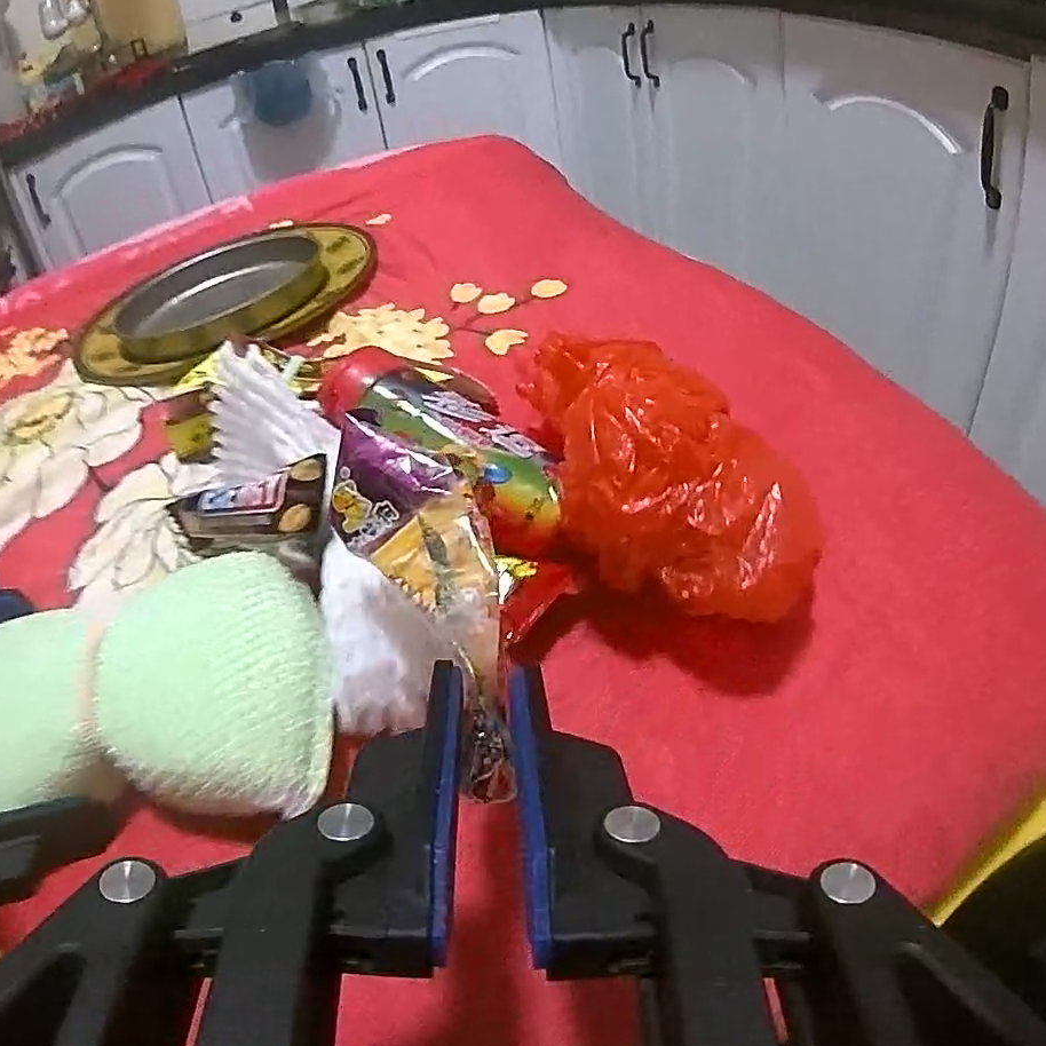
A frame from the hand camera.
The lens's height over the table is fifteen centimetres.
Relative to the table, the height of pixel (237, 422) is three centimetres.
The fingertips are four centimetres off the table.
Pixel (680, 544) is four centimetres above the table.
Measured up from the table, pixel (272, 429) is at three centimetres.
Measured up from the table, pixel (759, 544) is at four centimetres.
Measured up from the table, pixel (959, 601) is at zero centimetres.
